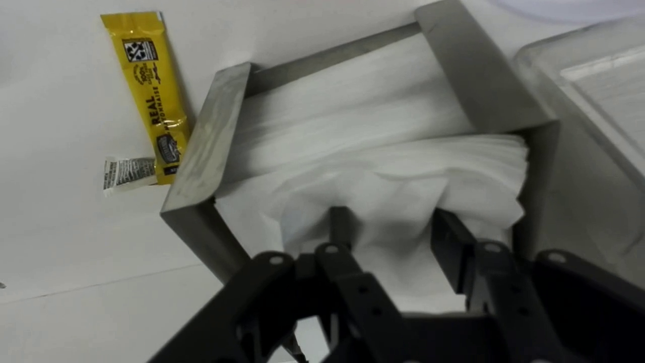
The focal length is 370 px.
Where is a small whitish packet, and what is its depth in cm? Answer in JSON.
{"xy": [128, 173], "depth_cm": 24.1}
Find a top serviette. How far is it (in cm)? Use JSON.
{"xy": [398, 193], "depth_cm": 14.7}
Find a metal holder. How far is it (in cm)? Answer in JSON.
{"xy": [206, 143], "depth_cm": 16.3}
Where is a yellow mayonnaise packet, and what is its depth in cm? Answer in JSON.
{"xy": [151, 96], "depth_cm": 21.5}
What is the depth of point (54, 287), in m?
0.368
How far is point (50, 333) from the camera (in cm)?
34.6
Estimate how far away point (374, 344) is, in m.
0.076
